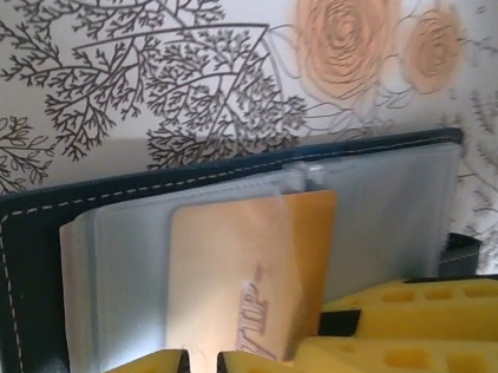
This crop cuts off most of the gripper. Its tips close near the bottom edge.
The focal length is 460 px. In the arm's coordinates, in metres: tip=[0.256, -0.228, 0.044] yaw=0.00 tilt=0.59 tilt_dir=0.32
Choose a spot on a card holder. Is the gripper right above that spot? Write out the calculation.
Card holder: pixel (19, 224)
Where the gripper would land: (155, 324)
Offset right in the picture ≈ -0.027 m
Offset up in the picture ≈ 0.030 m
Picture right, in the arm's axes = (cos(yaw), sin(yaw)) = (cos(0.00), sin(0.00)) = (1.000, 0.000)
Picture up, in the arm's axes = (-sin(yaw), cos(yaw)) = (0.000, 1.000)
Move = offset right * picture right + offset up * picture up = -0.027 * (1.000, 0.000) + 0.030 * (0.000, 1.000) = (-0.027, 0.030) m
Target = tip + move = (0.256, -0.228) + (-0.027, 0.030) = (0.229, -0.198) m
Distance to move = sqrt((-0.027)^2 + 0.030^2) = 0.040 m
Lined up (within 0.02 m)? 0.040 >= 0.02, so no
